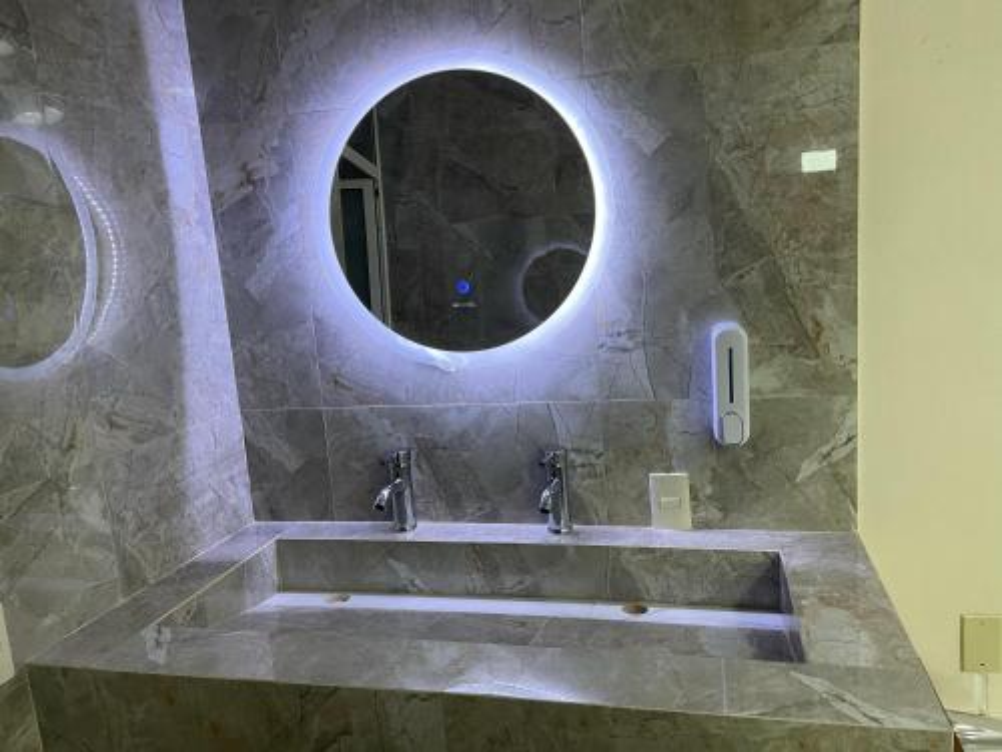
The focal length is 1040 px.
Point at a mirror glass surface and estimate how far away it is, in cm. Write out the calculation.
Location: (463, 211)
Edges: (455, 349), (469, 71)
Size in the image = √((469 - 455)² + (349 - 71)²) = 278 px
Actual size ≈ 59.0 cm
Depth = focal length · actual size / size in the image = 1040 · 59.0 / 278 = 220.7 cm
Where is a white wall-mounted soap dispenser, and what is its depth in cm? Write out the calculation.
Location: (730, 384)
Edges: (728, 321), (734, 446)
Size in the image = √((734 - 728)² + (446 - 321)²) = 125 px
Actual size ≈ 25.0 cm
Depth = focal length · actual size / size in the image = 1040 · 25.0 / 125 = 208.0 cm
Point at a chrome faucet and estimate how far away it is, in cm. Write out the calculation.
Location: (556, 492)
Edges: (554, 450), (560, 534)
Size in the image = √((560 - 554)² + (534 - 450)²) = 84 px
Actual size ≈ 18.0 cm
Depth = focal length · actual size / size in the image = 1040 · 18.0 / 84 = 222.9 cm
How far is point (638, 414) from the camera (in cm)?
219.7
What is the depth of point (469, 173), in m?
2.18
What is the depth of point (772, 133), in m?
2.05
